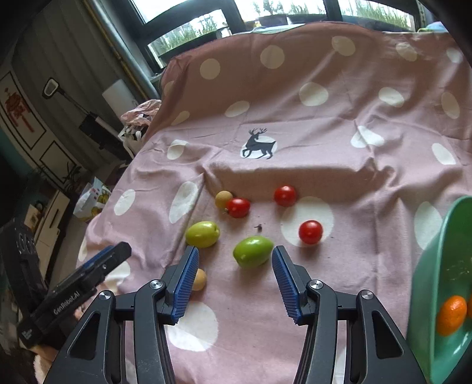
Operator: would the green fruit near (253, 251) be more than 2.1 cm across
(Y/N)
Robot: Y
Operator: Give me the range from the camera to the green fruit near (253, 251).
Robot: Somewhere near 18.7 cm.
